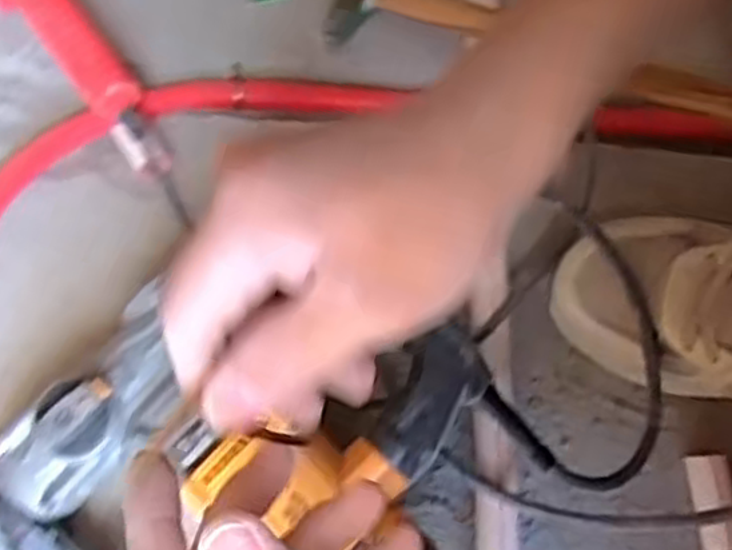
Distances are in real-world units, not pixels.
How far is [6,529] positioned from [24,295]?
149 millimetres

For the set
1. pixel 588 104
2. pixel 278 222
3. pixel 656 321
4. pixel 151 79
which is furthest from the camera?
pixel 151 79

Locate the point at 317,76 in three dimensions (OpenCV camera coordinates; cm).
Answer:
(-3.6, -14.5, 64.0)

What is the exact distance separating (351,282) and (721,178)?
471mm

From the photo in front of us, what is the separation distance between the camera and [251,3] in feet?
2.06

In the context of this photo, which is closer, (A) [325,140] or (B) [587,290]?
(A) [325,140]

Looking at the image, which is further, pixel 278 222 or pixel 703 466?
pixel 703 466

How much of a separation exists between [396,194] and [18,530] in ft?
1.15

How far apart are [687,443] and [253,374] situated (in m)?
0.41

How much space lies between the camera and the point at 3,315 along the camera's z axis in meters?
0.56

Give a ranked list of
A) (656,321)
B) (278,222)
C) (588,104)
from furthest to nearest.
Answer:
(656,321) → (588,104) → (278,222)

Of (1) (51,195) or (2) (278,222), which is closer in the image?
(2) (278,222)

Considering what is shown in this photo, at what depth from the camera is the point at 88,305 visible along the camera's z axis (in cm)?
57.4

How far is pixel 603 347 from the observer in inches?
22.87

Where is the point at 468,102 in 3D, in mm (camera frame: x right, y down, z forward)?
(32, -54, 277)

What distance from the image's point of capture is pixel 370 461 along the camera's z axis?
495mm

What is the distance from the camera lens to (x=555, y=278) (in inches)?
22.28

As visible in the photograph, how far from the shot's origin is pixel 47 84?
62.3cm

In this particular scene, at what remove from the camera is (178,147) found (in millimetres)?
617

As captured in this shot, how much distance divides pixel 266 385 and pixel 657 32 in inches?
6.74

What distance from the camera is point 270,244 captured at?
0.844 ft

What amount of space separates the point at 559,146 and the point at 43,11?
0.41 meters

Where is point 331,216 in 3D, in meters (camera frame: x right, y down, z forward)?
(-0.010, -0.017, 0.256)
